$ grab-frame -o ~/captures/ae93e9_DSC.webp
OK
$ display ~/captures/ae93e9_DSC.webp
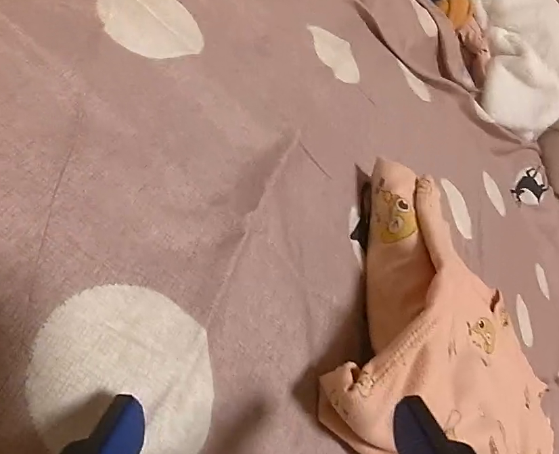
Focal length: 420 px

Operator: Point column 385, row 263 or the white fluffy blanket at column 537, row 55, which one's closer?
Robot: point column 385, row 263
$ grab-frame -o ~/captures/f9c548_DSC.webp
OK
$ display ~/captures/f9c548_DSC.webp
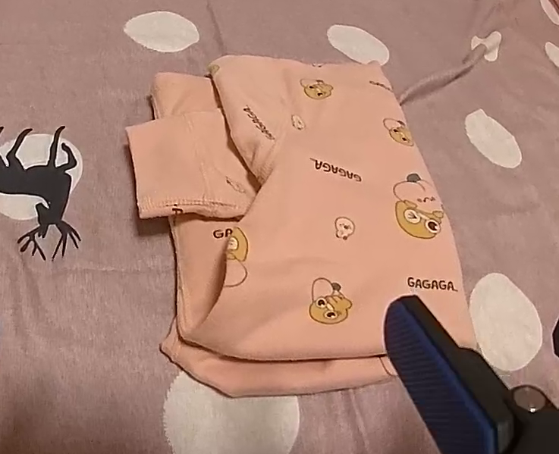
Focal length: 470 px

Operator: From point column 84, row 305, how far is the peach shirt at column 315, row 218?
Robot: 0.129 m
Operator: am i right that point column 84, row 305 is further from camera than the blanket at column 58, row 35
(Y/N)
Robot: N
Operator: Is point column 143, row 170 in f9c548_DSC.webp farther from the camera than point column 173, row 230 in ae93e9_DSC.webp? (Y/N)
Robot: Y
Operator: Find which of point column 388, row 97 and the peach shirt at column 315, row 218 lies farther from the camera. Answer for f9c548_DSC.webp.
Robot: point column 388, row 97
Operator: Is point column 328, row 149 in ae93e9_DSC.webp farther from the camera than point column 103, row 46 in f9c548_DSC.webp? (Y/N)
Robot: N
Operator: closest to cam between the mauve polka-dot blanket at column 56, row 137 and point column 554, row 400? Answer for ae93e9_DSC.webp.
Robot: the mauve polka-dot blanket at column 56, row 137
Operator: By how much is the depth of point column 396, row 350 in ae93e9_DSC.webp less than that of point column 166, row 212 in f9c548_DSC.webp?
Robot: 0.064 m
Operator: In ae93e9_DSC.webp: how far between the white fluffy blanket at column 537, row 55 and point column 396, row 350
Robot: 0.647 m
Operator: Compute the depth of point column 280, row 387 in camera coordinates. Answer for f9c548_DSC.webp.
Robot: 0.219 m
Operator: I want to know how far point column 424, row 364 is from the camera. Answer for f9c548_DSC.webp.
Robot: 0.098 m
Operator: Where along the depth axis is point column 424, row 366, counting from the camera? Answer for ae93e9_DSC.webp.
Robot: 0.176 m
